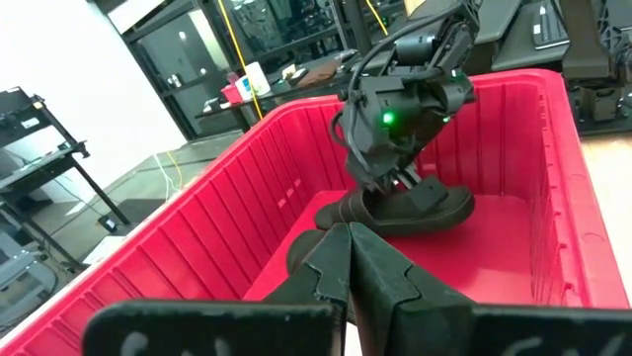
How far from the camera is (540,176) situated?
0.328m

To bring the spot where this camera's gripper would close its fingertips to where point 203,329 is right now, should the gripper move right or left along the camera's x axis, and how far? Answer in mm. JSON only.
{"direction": "left", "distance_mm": 23}

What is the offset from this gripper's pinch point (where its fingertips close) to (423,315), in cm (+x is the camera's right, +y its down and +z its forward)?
(0.5, 0.1, -6.2)

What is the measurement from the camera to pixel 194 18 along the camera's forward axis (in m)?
3.789

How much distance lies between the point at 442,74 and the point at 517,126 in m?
0.196

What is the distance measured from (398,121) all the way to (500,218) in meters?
0.282

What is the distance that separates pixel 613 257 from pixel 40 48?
478.0 centimetres

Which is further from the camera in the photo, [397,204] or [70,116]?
[70,116]

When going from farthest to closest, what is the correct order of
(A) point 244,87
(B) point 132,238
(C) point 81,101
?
1. (C) point 81,101
2. (A) point 244,87
3. (B) point 132,238

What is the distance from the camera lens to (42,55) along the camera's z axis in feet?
11.276

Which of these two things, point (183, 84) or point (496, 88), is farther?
point (183, 84)

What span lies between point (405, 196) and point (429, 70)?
17.7 centimetres

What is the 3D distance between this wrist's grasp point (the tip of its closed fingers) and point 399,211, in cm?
36.1

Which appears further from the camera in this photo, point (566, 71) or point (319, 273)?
point (566, 71)

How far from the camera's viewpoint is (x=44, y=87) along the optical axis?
11.314 ft

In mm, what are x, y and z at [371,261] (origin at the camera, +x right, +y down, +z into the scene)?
(12, 19, 75)

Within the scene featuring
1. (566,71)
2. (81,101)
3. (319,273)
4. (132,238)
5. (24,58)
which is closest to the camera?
(319,273)

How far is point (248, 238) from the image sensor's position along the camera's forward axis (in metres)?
0.526

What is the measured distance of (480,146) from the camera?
493 millimetres

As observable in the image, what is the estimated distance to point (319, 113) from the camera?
0.589m

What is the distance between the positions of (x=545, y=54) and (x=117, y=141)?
458.0 cm

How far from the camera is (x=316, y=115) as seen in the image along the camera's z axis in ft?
1.954

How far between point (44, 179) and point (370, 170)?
9.970 ft

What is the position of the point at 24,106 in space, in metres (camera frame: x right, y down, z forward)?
(-2.128, -0.540, 2.284)

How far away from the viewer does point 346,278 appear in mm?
66

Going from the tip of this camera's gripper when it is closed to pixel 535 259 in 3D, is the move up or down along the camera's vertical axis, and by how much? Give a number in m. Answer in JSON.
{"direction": "down", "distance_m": 0.070}

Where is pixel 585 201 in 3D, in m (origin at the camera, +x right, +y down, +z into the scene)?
(0.187, 0.014, 0.222)
